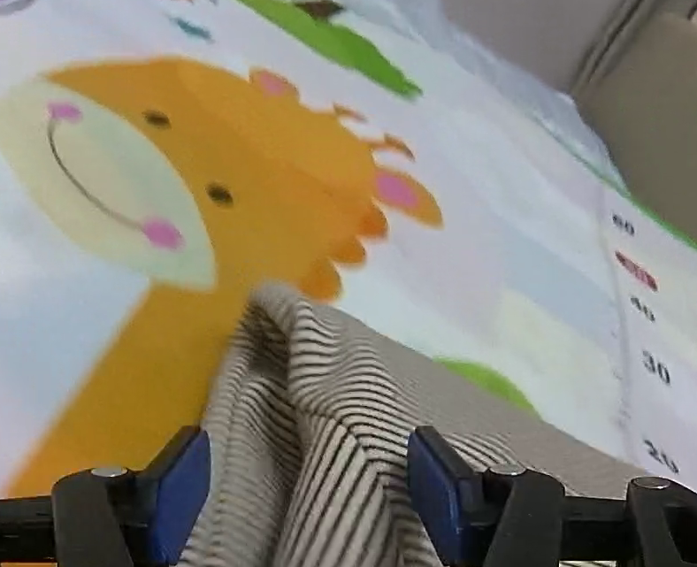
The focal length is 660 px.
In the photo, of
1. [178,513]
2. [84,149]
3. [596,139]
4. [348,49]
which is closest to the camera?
[178,513]

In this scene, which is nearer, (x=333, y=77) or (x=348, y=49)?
(x=333, y=77)

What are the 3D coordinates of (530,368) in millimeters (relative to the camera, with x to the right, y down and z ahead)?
(101, 47, 357)

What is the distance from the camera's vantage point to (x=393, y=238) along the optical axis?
375mm

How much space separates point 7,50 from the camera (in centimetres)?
31.1

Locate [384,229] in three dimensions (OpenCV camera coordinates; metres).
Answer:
(0.021, -0.031, 0.379)

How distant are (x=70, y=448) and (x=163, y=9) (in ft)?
1.34

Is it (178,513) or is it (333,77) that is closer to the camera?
(178,513)

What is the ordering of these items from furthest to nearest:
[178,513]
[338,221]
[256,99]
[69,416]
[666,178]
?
[666,178] → [256,99] → [338,221] → [69,416] → [178,513]

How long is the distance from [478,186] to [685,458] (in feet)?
0.87

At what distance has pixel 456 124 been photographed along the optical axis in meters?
0.63

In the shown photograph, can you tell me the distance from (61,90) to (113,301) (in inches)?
5.87

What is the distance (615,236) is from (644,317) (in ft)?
0.55

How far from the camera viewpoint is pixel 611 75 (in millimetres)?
1338

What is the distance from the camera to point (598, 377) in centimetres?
39.5

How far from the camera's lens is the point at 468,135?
2.041 feet

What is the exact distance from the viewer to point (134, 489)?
94mm

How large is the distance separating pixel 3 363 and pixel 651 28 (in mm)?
1456

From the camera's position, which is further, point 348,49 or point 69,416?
point 348,49

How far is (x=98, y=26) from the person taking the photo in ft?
1.27

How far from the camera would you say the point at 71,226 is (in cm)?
24.3

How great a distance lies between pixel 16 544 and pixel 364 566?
7.1 centimetres

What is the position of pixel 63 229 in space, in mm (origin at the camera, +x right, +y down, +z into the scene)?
(-110, -21, 240)
